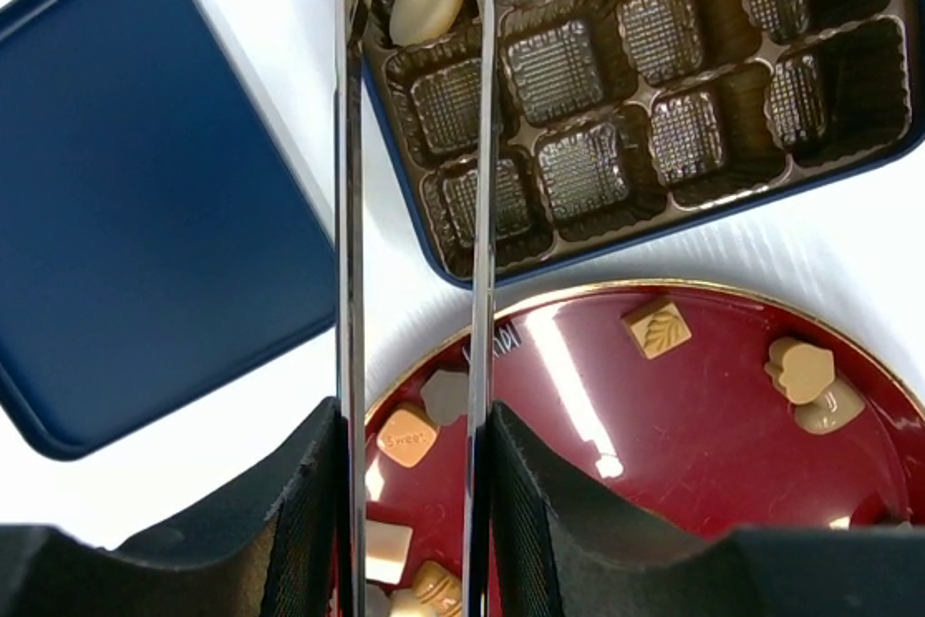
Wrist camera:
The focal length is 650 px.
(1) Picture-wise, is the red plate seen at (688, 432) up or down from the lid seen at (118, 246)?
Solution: down
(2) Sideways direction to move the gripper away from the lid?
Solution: right
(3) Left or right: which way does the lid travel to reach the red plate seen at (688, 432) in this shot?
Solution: right
